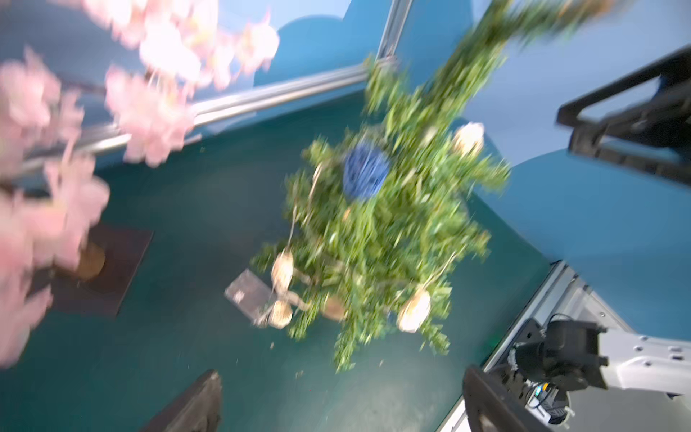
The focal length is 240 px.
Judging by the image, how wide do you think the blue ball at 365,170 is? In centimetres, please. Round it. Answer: approx. 3 cm
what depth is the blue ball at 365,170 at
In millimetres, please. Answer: approx. 149 mm
